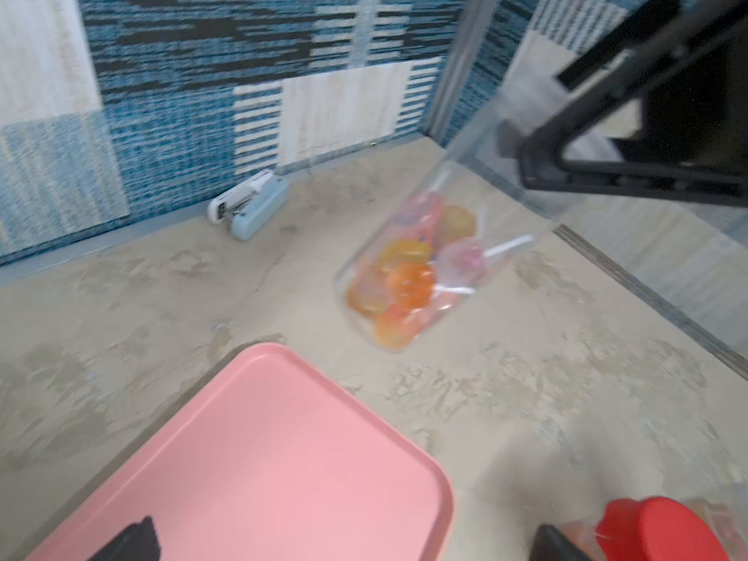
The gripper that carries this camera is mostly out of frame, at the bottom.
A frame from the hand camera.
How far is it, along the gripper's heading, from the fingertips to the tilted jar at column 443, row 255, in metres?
Projected onto the approach axis, the distance from the fingertips to the tilted jar at column 443, row 255 comes to 0.110m.
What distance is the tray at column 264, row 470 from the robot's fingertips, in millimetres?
From the end effector fingertips to the tray at column 264, row 470 it is 222mm.
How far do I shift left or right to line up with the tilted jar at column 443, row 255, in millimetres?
The arm's lateral step to align the jaws with the tilted jar at column 443, row 255 is 46mm to the right.
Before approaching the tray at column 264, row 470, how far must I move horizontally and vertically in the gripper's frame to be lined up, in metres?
The sideways and vertical offset from the gripper's axis to the tray at column 264, row 470 is 0.062m to the left and 0.142m down.
